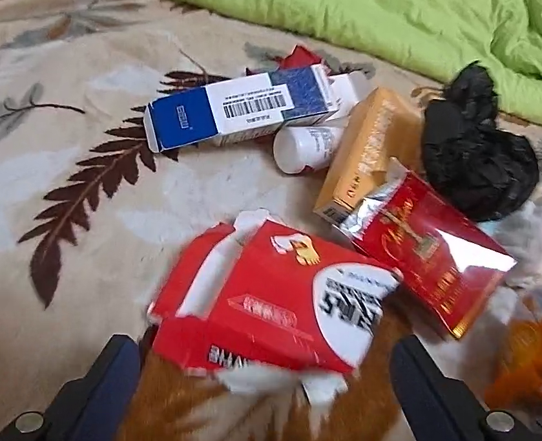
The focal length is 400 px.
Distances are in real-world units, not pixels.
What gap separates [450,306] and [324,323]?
76 mm

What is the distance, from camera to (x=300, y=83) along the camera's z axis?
0.234 m

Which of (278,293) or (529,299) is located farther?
(529,299)

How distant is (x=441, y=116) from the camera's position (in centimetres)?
20.1

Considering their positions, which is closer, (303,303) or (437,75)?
(303,303)

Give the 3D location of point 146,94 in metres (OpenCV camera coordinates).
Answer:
(-0.086, -0.089, 0.259)

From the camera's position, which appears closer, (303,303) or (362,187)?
(303,303)

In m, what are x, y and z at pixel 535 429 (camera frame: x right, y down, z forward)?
(0.143, 0.110, 0.156)

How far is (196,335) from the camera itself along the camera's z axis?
141mm

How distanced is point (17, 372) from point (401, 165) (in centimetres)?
20.5

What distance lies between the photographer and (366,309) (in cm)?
15.1

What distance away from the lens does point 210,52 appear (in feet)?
1.124

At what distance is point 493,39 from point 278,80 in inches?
21.76

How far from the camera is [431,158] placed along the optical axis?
0.658ft

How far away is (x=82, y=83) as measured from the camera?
9.21 inches

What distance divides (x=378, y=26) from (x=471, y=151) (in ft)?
1.132

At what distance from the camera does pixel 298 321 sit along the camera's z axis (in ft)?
0.475
